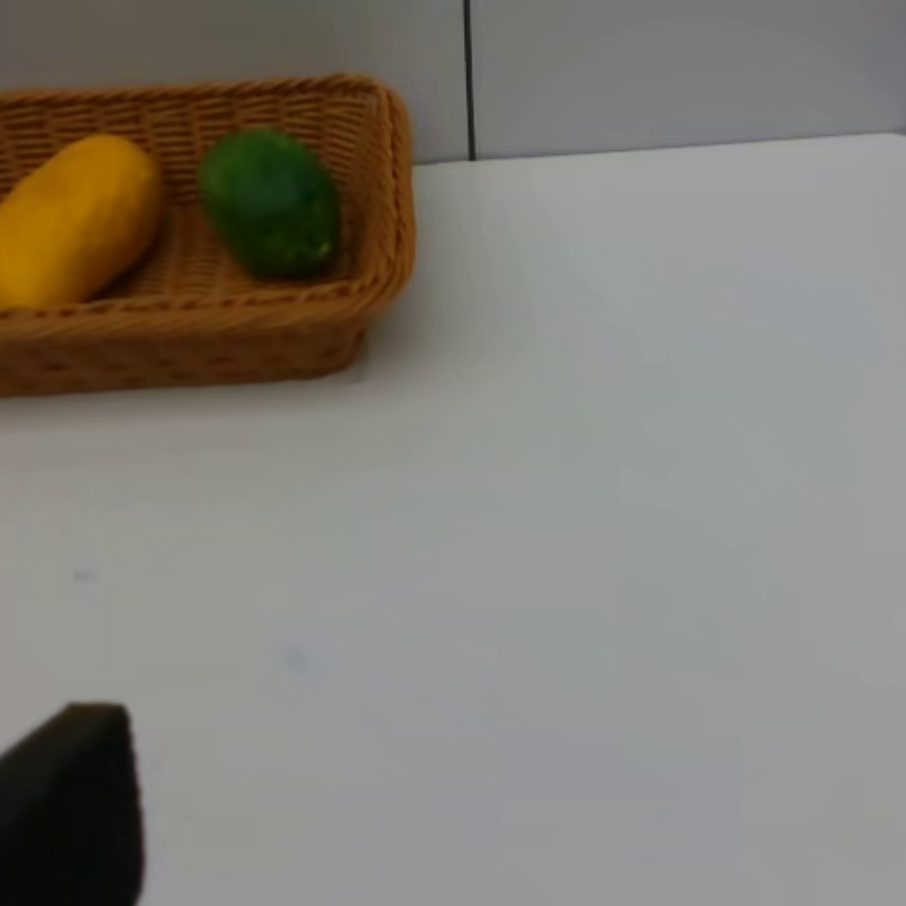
Planning a pinch grasp on the green fruit: how wide is it? Answer in a sentence.

It's about 67 millimeters across.

What's the depth to the green fruit? Answer in a sentence.

That's 559 millimeters.

How far away from the viewer does the mango sit? Answer in a sentence.

It's about 554 millimeters away.

